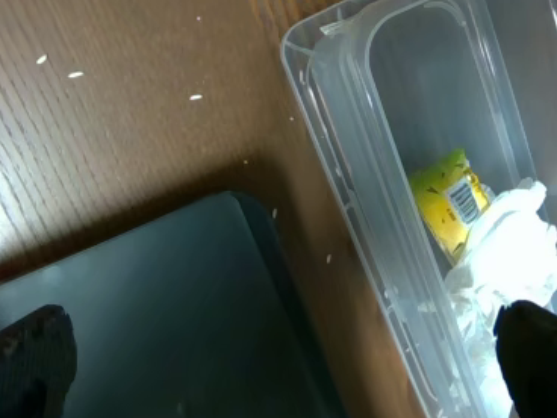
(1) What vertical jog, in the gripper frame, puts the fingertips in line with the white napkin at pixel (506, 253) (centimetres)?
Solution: 12.1 centimetres down
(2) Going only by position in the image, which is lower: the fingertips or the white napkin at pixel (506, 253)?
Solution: the fingertips
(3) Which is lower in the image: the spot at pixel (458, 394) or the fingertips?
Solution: the spot at pixel (458, 394)
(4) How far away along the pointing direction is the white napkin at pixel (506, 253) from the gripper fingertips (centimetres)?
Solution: ~18.2 centimetres
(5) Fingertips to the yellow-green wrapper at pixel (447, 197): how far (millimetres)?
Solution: ~239 millimetres
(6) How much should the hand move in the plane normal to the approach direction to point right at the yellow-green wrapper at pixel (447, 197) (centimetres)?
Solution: 10.5 centimetres to the right, 8.8 centimetres down
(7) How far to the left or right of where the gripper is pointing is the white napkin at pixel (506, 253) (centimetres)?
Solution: 14.3 centimetres to the right
